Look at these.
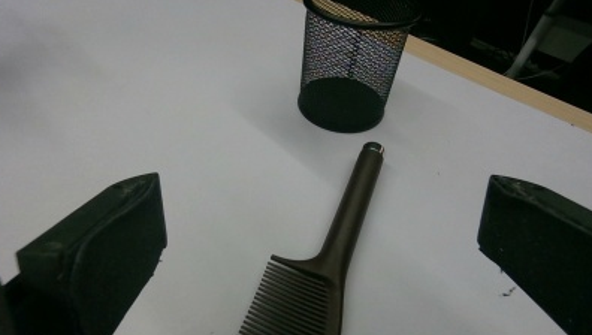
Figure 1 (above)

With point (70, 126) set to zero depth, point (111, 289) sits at -20.8 centimetres.
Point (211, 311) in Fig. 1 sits 17.8 centimetres from the camera.
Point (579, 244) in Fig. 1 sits 6.4 centimetres from the camera.
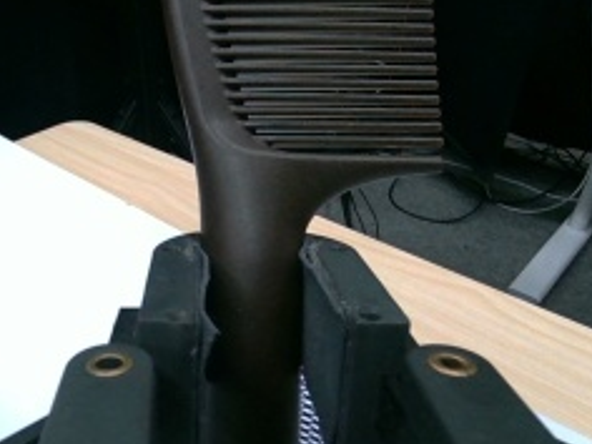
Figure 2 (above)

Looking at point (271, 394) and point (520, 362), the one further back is point (520, 362).
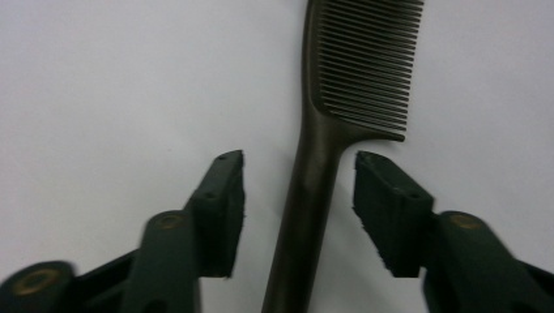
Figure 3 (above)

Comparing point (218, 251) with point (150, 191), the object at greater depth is point (150, 191).
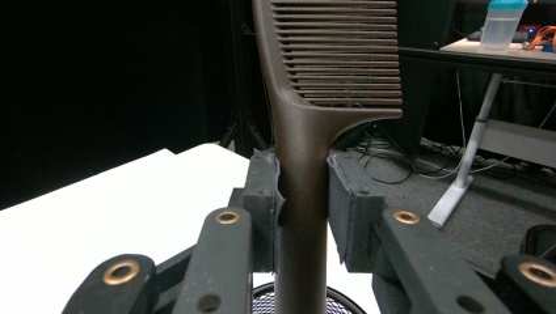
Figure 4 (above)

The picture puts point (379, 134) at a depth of 193.7 centimetres.
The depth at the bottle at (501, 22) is 82.0 centimetres.
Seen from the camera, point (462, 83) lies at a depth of 144.9 centimetres.
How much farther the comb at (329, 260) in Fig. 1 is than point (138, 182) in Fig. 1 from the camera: 10.9 centimetres.
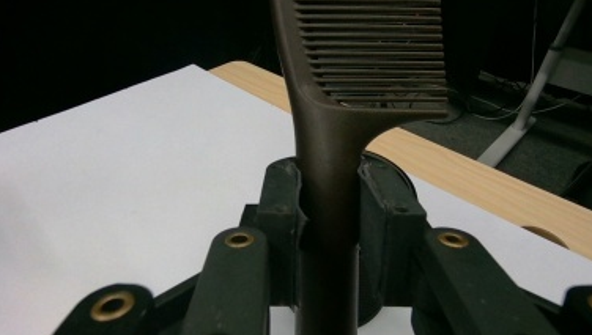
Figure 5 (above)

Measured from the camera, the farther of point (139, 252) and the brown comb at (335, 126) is point (139, 252).
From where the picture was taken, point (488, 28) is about 135.7 centimetres away.
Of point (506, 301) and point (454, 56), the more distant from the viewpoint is point (454, 56).
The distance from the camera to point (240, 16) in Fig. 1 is 44.3 centimetres.
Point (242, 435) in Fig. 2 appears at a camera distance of 9.7 centimetres.
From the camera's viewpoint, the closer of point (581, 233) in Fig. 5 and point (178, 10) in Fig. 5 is point (581, 233) in Fig. 5.
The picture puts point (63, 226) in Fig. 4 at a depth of 35.3 centimetres.
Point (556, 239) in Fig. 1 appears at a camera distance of 6.9 centimetres.
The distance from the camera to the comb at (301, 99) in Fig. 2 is 10.4 centimetres.
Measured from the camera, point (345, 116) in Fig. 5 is 9.5 centimetres away.
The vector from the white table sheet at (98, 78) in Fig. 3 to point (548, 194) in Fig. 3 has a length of 21.6 centimetres.
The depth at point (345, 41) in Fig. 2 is 10.4 centimetres.
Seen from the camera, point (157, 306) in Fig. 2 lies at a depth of 7.8 centimetres.
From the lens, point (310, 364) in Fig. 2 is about 9.3 centimetres away.
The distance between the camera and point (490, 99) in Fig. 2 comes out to 150.6 centimetres.
